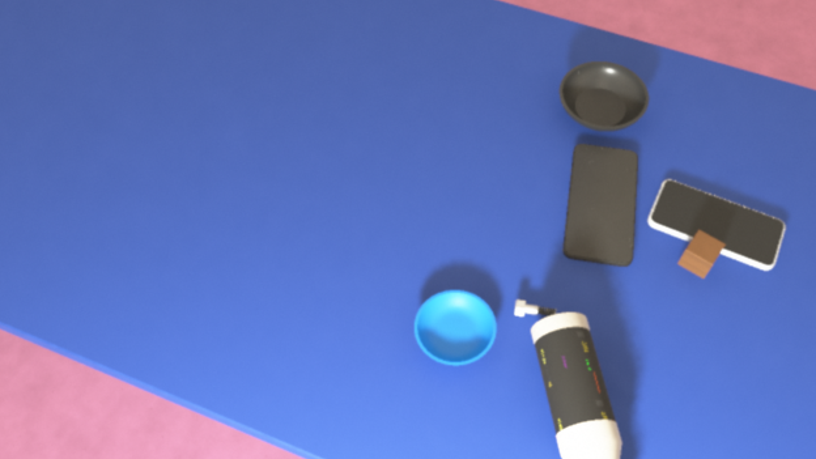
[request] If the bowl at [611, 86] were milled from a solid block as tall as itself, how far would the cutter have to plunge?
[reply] 2.3 centimetres.
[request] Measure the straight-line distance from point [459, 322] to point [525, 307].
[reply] 7.0 centimetres.
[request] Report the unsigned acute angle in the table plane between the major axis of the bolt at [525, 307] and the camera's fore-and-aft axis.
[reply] 76°.
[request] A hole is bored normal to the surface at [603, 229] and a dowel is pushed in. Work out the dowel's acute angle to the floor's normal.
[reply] 0°.
